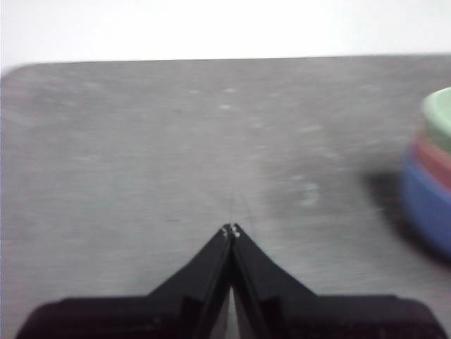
Question: The green bowl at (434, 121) — how far ahead of the fingertips along the approach axis (inches)? Round it.
Answer: I'd say 5 in.

Question: left shift needed to align gripper with the green bowl? Return a boolean.
Answer: False

Question: Up or down in the image to point at the green bowl?
Answer: That's a move up.

